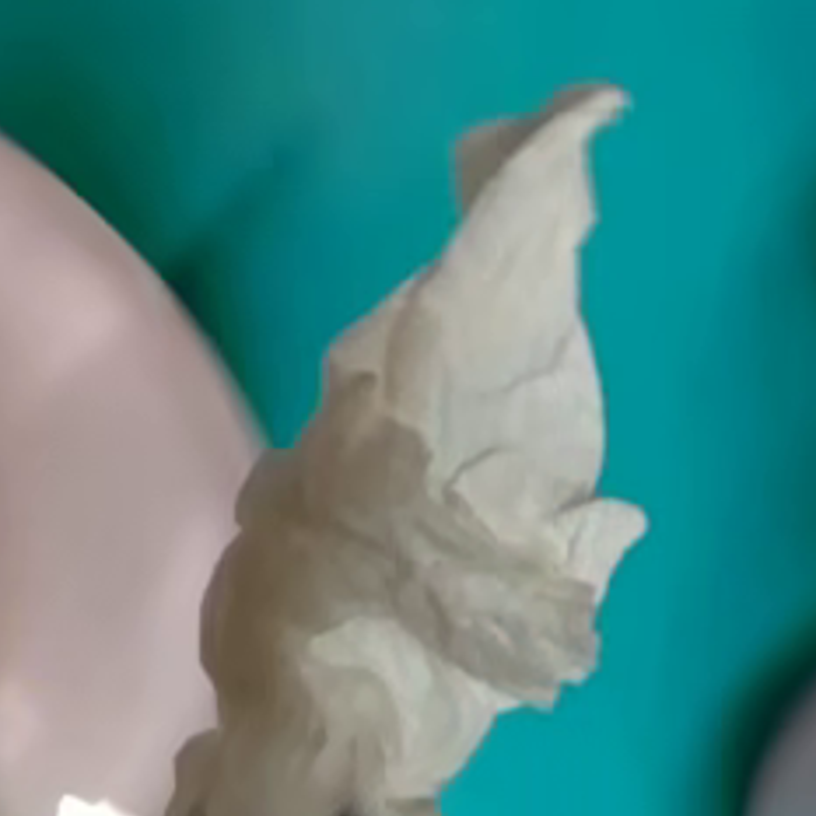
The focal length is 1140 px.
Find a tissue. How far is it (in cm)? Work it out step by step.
Location: (408, 583)
Endpoints: (314, 420), (598, 600)
Apparent span = √((598 − 314)² + (600 − 420)²) = 336 px
Physical span ≈ 2.7 cm
Distance = focal length × physical span / apparent span = 1140 × 2.7 / 336 = 9.2 cm
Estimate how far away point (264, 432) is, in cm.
18.8
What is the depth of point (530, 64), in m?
0.177
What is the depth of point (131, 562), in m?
0.181
